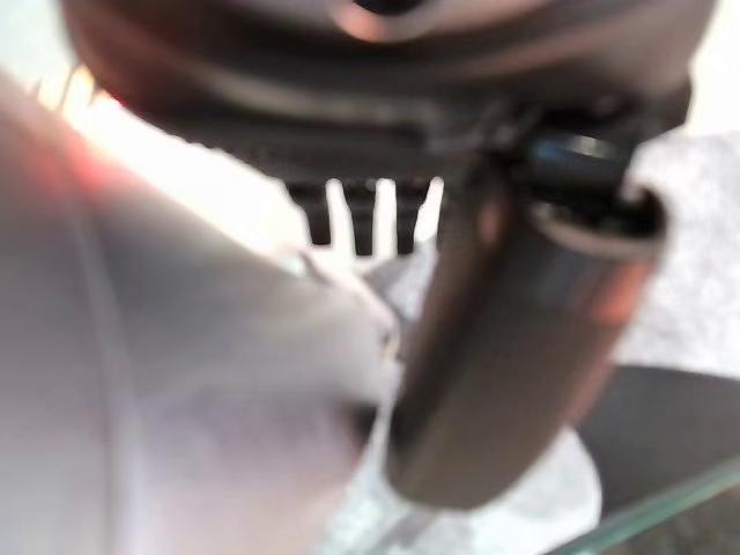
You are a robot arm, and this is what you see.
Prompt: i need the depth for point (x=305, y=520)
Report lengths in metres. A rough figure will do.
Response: 0.09 metres.

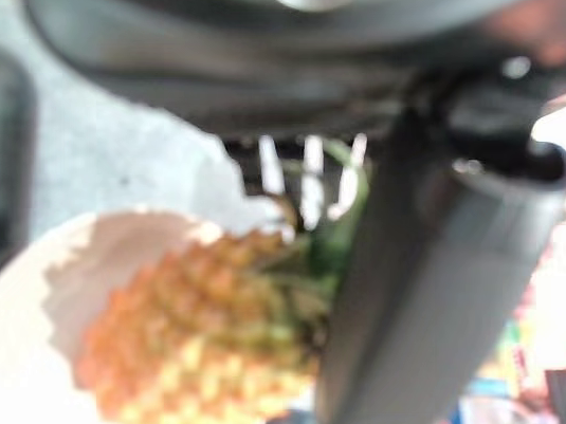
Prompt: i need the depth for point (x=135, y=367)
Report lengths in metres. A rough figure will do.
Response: 0.13 metres.

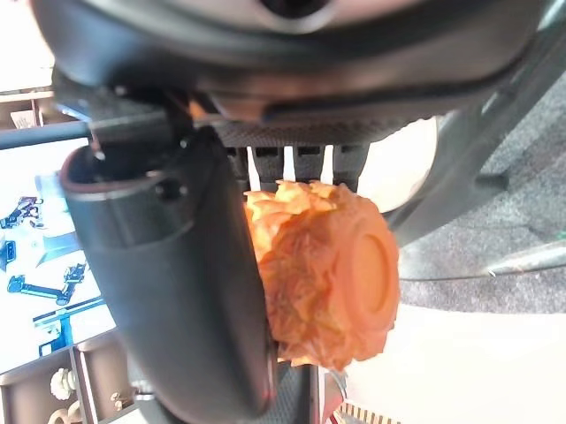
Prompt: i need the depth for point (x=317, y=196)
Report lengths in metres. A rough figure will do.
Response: 0.11 metres.

